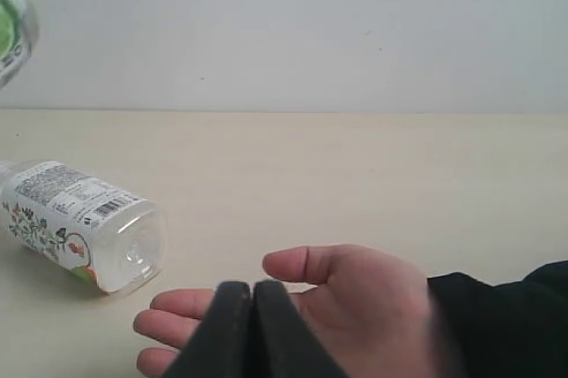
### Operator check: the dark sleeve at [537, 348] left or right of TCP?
right

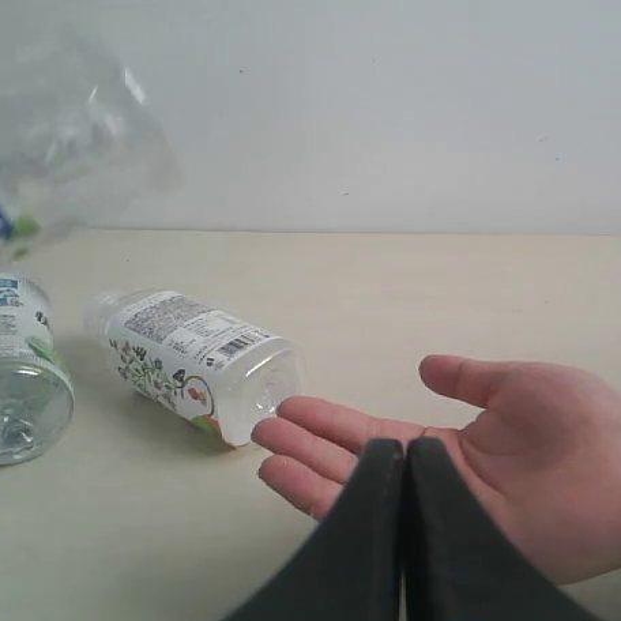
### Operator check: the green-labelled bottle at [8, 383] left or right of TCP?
left

